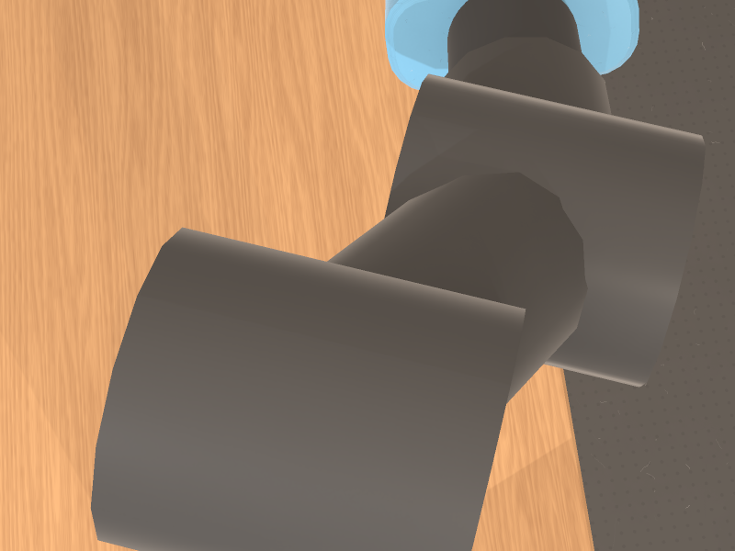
depth from camera for pixel [130, 61]
(in m)
0.880

Measured from the camera, is pixel [641, 84] farther than pixel [396, 252]?
yes

Distance of pixel [375, 215] relative to pixel [314, 521]? (in m)
0.504

